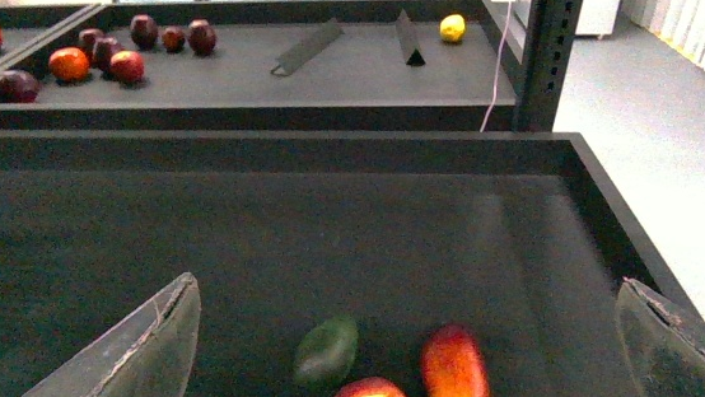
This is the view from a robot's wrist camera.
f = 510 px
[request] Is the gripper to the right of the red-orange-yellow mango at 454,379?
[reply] no
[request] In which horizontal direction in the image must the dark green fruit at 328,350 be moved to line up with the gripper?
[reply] right
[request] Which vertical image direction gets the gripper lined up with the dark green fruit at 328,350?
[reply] down
